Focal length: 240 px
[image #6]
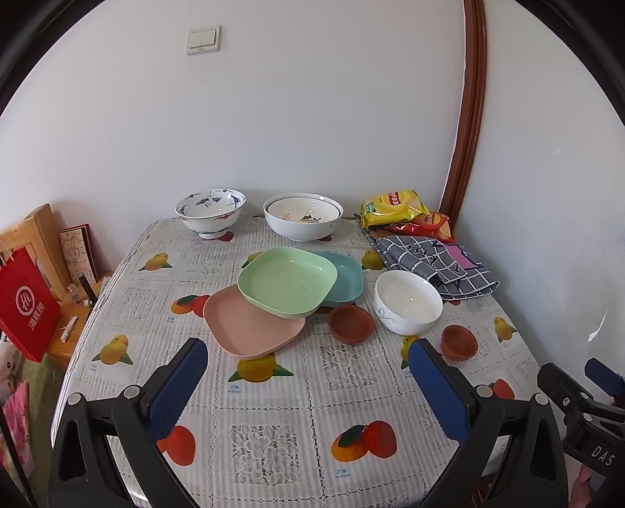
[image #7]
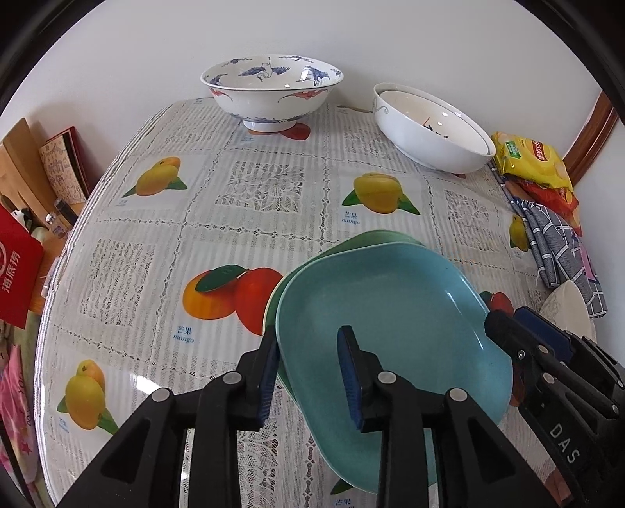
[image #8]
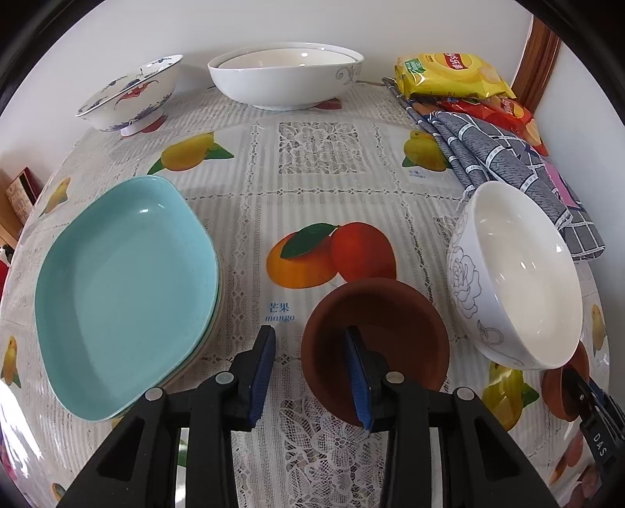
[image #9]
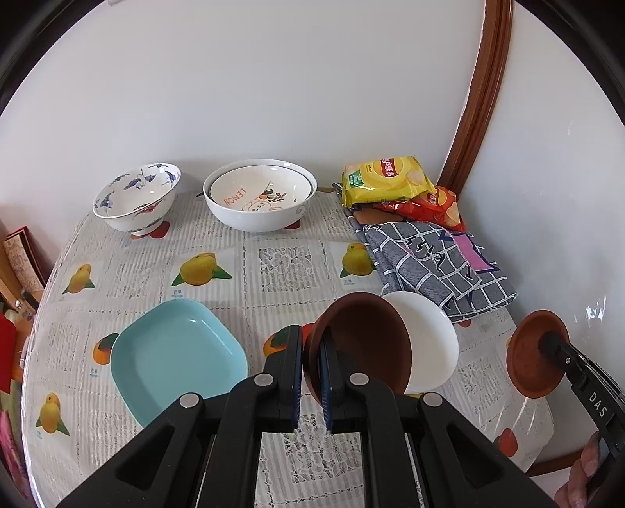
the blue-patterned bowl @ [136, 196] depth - 38.5 cm
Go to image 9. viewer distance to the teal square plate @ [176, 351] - 23.4 cm
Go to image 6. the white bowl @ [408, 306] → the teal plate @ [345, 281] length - 12.9 cm
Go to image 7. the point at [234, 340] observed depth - 15.9 cm
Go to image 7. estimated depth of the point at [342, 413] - 11.0 cm
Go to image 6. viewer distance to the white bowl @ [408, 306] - 39.6 cm
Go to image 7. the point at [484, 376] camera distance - 12.4 cm
